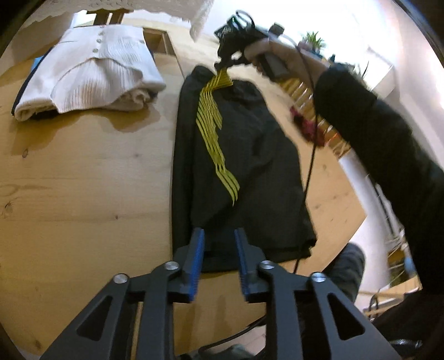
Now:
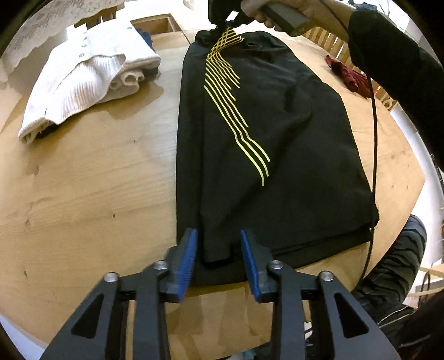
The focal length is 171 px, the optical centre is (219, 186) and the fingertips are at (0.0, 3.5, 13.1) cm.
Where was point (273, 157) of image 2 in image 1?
[241, 187]
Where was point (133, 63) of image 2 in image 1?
[147, 84]
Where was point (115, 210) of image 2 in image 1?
[114, 213]
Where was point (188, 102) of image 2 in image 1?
[183, 131]
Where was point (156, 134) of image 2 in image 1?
[154, 154]
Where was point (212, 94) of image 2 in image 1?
[201, 128]
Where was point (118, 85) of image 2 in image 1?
[127, 98]
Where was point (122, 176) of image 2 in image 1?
[123, 183]
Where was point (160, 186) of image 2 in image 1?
[156, 199]
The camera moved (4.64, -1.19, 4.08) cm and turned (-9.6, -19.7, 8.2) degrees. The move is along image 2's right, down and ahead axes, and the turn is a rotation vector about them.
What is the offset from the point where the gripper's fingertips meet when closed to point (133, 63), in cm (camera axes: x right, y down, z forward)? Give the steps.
Match in image 1: (147, 84)
Lens distortion: too large to triangulate
Depth by eye ≈ 13.9 cm
Right of the camera ≈ -9.8 cm
Down from the camera ≈ -14.1 cm
From the fingertips = (right, down, depth) - fingertips = (-9.8, -14.1, 13.9) - (0.0, 3.5, 13.1) = (-9.8, -17.6, 0.8) cm
If I closed now, would that point be between the fingertips? no
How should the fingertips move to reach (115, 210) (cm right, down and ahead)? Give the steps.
Match in image 1: (114, 213)
Lens distortion: large, but it has little effect on this depth
Without the rotation = (114, 213) rotated by (9.6, 19.7, -8.2) degrees = (186, 191)
Disparity in x = 186 - 115 = 71 px
Pixels from centre = 186 - 219 = -33 px
Depth = (focal length · move right - pixels from centre · move ahead) / disparity = (171 · 4.64 - (-33) · 4.08) / 71 = (793.44 - (-134.64)) / 71 = 928.08 / 71 = 13.1 cm
Right of the camera ≈ -9.2 cm
Down from the camera ≈ 2.1 cm
From the fingertips = (right, down, depth) - fingertips = (-9.2, 2.1, 13.1) - (0.0, 3.5, 13.1) = (-9.2, -1.4, 0.0) cm
If I closed now, would that point be between the fingertips? no
